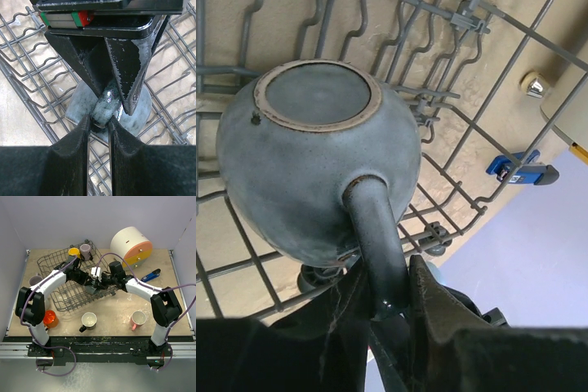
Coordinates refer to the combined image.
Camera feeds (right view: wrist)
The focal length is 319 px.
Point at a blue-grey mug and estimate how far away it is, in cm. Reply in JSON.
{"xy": [305, 163], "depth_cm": 11.9}
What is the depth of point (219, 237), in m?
0.252
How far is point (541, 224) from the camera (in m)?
0.707
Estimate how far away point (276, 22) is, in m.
0.160
